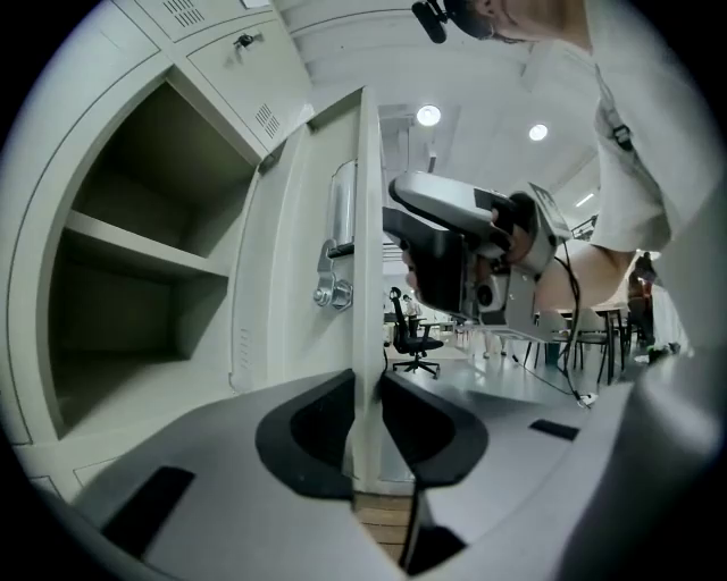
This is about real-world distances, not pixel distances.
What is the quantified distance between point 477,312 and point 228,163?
46.7 centimetres

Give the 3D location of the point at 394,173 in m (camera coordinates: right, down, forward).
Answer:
(0.850, -3.506, 4.504)

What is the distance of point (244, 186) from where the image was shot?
292 millimetres

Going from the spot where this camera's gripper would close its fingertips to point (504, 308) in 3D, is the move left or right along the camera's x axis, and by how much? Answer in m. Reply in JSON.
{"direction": "right", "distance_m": 0.091}

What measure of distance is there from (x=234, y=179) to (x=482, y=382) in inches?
98.02

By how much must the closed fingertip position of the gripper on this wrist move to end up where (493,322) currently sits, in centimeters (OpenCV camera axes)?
(9.1, -2.8, 0.5)

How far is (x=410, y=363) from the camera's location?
2.141 m

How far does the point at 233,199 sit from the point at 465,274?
46.1cm

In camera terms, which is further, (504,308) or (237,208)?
(237,208)

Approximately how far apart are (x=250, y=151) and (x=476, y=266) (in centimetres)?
40.3

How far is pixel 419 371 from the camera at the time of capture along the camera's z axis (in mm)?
2092

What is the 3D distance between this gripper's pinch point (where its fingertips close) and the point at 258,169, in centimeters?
38.9

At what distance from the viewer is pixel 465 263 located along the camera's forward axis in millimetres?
142

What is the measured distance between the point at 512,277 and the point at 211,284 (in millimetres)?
460

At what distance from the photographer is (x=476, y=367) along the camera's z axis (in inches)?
85.45

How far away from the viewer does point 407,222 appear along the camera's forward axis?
0.523 ft

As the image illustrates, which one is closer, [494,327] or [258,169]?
[494,327]

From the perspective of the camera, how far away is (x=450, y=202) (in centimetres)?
9.9

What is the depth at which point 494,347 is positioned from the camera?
8.639 ft

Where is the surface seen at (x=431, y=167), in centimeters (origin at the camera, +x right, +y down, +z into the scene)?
(177.9, -338.4, 395.9)

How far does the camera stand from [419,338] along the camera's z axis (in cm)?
211.8

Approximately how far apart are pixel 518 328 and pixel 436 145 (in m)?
5.454

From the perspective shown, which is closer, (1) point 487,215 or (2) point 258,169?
(1) point 487,215

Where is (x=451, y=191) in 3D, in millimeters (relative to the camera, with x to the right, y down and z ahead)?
(57, -67, 99)
